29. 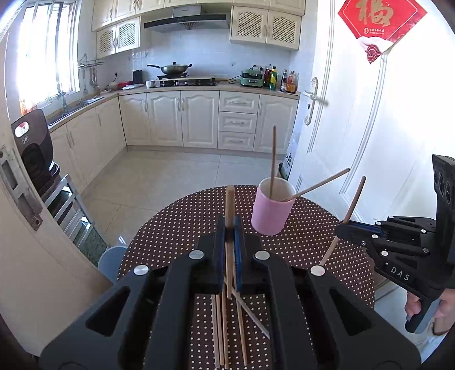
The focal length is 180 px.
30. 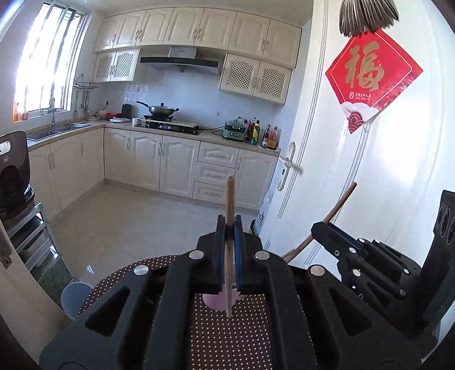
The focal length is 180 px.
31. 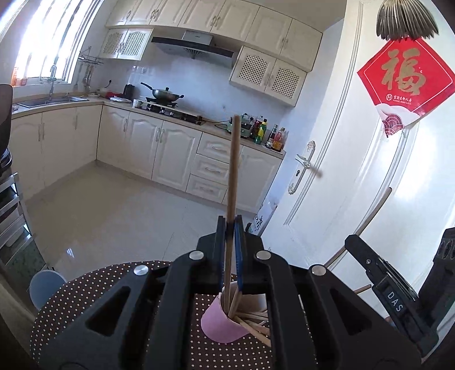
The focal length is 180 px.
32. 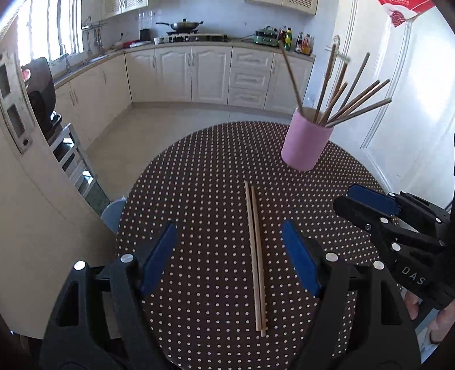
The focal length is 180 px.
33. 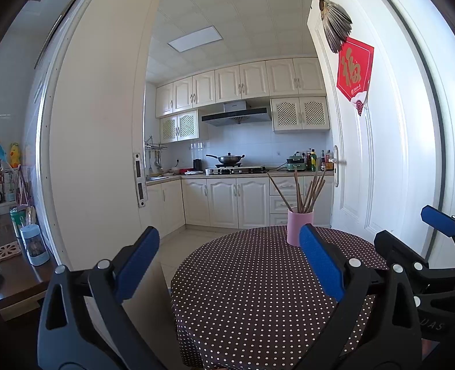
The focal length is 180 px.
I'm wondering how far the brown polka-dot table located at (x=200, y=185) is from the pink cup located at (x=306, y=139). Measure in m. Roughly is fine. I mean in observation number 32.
0.20
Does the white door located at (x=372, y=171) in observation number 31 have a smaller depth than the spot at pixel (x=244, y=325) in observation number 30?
no
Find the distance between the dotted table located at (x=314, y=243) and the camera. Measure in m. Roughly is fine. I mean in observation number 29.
0.37
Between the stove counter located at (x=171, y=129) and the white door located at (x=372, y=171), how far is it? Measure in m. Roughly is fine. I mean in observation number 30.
1.84
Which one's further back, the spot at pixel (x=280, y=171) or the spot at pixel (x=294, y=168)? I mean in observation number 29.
spot at pixel (x=280, y=171)
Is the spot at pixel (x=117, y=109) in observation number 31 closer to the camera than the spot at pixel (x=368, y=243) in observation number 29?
no
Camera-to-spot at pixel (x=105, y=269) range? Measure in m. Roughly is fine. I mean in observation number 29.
0.65
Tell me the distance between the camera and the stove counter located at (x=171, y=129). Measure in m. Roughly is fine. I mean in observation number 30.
1.80
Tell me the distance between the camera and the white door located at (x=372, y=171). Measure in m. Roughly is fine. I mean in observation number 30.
0.35
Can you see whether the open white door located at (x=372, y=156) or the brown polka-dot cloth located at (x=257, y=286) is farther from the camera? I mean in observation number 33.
open white door
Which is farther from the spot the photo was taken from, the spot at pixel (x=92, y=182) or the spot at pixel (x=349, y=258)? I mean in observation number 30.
spot at pixel (x=92, y=182)
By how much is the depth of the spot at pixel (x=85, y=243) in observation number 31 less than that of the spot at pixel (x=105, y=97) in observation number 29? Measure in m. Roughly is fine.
0.53
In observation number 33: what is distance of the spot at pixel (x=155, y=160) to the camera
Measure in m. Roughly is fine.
2.65
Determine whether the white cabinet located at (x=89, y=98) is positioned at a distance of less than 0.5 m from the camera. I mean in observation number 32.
no
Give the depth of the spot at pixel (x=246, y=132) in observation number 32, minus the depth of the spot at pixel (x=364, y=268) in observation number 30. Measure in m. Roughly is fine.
0.32
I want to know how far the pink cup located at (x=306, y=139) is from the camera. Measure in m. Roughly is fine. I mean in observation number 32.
0.29
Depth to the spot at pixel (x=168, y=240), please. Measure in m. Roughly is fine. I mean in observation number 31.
1.24
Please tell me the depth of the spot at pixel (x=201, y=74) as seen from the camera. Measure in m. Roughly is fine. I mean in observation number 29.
1.86
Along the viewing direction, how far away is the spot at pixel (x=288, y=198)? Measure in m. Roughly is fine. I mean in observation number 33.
1.97
